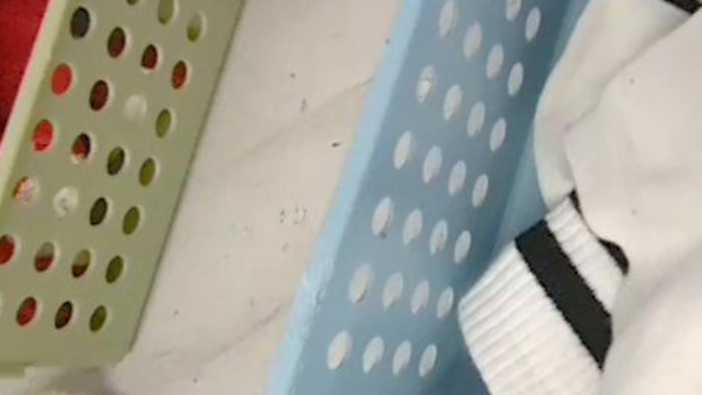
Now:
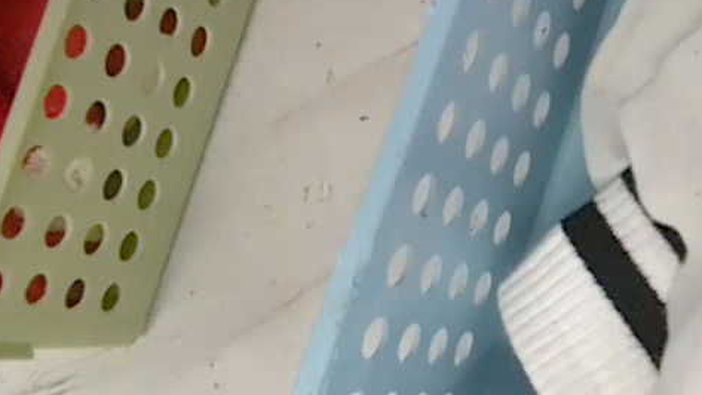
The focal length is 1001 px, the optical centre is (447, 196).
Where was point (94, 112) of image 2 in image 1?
[80, 143]
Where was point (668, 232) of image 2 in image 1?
[611, 247]
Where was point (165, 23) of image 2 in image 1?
[146, 58]
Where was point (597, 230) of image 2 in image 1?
[547, 247]
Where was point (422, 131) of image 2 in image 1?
[379, 158]
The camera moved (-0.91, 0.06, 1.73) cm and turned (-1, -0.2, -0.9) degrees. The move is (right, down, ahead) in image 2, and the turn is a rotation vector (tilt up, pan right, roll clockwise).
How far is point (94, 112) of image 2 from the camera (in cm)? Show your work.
Same point in image 1: (80, 143)
Lens distortion: small
Without the rotation = (80, 143) rotated by (1, 0.2, 0.9) degrees = (85, 120)
Disparity in x = 85 - 94 = -9 px, too small to triangulate
Depth ~ 26.2 cm
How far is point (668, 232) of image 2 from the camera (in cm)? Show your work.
Same point in image 1: (611, 247)
Lens distortion: small
Without the rotation = (611, 247) rotated by (1, 0.2, 0.9) degrees = (614, 232)
Disparity in x = 614 - 668 = -54 px
Pixels from centre = 614 - 447 = 167 px
Depth = (focal length * move right - pixels from centre * move ahead) / disparity = (1001 * (-0.91) - 167 * 1.73) / (-54) = (-910.91 - 288.91) / (-54) = -1199.82 / (-54) = 22.2 cm
